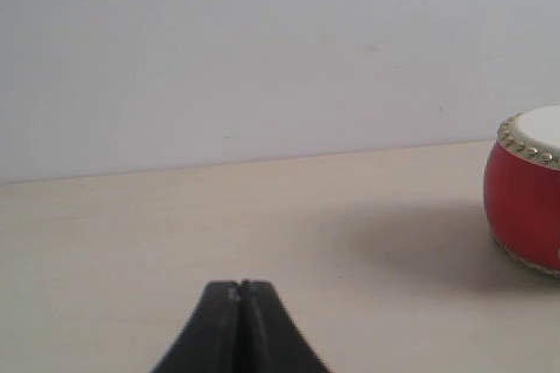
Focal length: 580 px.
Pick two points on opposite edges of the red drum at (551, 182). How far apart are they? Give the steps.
True span ≈ 13.0 cm
Edges: (551, 106), (551, 274)
Span in the image = 274 - 106 = 168 px
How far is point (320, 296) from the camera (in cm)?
44.6
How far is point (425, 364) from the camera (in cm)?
37.4
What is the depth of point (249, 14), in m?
0.631
